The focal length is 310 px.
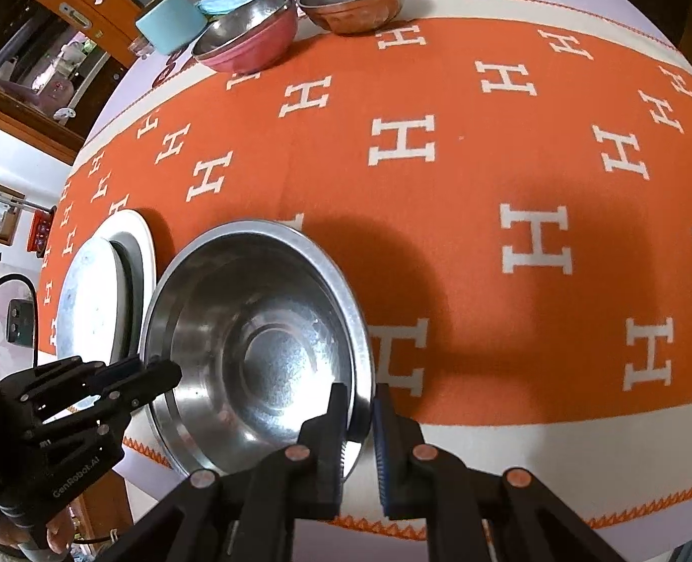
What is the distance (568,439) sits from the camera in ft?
0.399

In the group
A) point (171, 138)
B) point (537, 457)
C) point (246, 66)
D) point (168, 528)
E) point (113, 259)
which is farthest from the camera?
point (171, 138)

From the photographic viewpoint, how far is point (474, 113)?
186mm

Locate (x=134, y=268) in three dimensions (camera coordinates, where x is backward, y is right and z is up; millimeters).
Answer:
(-230, -190, 16)

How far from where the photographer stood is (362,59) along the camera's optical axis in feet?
0.761

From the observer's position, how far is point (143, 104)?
36.9cm

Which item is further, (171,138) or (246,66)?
(171,138)

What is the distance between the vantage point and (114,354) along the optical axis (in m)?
0.192

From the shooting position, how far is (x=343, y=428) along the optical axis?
0.088m

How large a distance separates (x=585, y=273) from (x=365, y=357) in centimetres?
14.0

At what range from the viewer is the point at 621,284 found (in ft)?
0.428

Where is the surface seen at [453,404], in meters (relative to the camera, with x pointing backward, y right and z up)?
(-0.149, 0.058, -0.065)

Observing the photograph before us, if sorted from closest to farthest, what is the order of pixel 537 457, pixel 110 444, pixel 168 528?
pixel 168 528 < pixel 110 444 < pixel 537 457

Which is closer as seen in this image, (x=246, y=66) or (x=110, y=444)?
(x=110, y=444)

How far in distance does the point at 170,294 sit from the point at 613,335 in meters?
0.263

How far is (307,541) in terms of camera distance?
0.150 m

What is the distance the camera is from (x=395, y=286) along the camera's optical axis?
0.174m

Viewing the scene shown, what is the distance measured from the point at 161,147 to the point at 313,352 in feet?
1.036

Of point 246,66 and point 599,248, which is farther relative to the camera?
point 246,66

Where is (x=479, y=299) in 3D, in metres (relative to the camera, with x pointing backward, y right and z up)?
(-0.158, 0.073, -0.009)

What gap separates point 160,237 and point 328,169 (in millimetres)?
171

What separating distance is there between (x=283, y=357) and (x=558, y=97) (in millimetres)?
281

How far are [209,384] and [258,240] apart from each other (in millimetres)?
101
